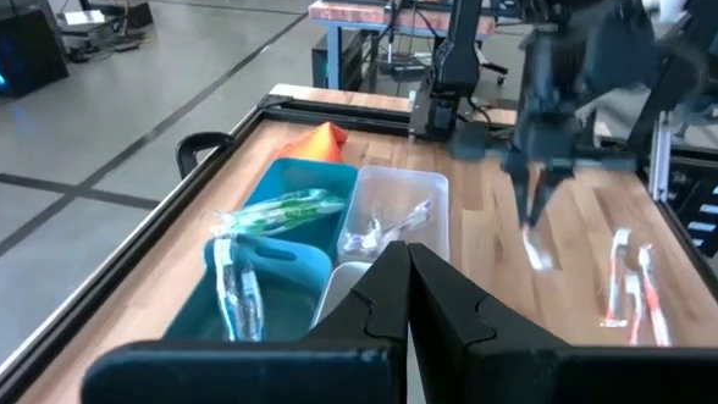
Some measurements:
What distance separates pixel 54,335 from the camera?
around 40.7 cm
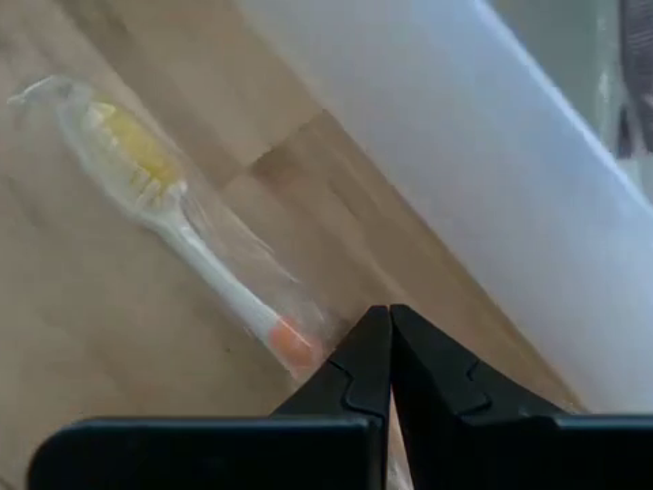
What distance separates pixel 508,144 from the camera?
around 12.1 cm
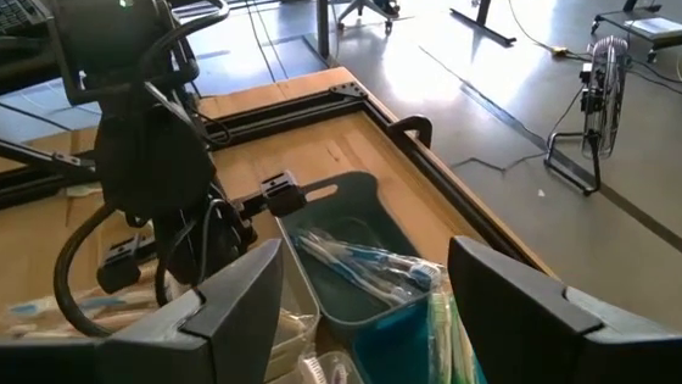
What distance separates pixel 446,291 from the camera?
around 39.0 cm
